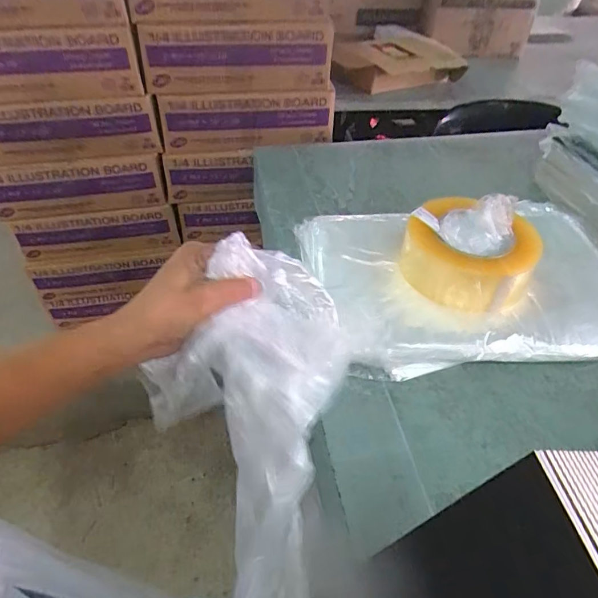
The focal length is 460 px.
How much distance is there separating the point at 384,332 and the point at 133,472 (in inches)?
44.13

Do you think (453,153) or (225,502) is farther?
(225,502)

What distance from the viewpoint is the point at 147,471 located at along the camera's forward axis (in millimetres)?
1282

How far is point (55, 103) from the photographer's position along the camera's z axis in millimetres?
1185

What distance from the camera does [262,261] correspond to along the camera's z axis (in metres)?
0.347

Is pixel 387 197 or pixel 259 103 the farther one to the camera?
pixel 259 103

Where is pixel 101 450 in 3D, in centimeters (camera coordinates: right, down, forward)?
(-57.0, 43.7, 131.8)

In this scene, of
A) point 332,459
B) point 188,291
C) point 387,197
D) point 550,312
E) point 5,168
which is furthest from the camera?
point 5,168

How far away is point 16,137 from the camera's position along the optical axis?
1.147 meters

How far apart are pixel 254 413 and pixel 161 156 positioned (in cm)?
105.7

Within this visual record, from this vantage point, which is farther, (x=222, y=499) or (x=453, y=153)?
(x=222, y=499)

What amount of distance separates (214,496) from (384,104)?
1297 mm

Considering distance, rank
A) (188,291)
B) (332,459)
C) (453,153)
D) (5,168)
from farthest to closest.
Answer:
(5,168), (453,153), (332,459), (188,291)

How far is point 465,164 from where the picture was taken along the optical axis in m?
0.806

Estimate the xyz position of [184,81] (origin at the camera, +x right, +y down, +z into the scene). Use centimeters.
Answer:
(-28.8, -54.3, 114.3)

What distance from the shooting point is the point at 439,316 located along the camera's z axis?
0.453 metres

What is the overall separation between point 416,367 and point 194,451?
1.015 m

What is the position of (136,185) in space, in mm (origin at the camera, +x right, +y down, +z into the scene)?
(-434, -303, 1222)

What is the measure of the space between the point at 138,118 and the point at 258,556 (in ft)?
3.666

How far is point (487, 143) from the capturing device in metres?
0.811

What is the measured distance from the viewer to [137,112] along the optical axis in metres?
1.160

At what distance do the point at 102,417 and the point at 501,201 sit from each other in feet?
4.181

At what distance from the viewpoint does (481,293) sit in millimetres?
452
